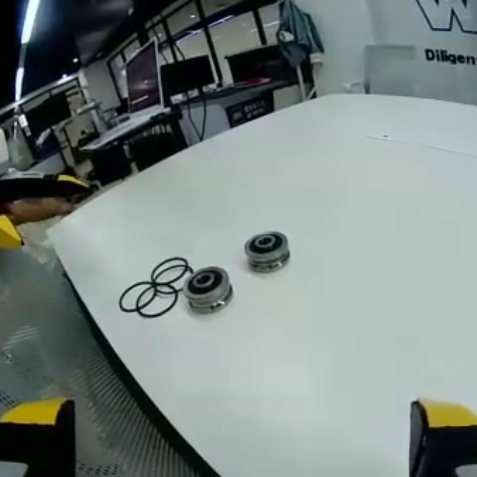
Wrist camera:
[INFO] estimated width of the wheel at (x=208, y=288): 4 cm
[INFO] depth at the wheel at (x=208, y=288): 25 cm
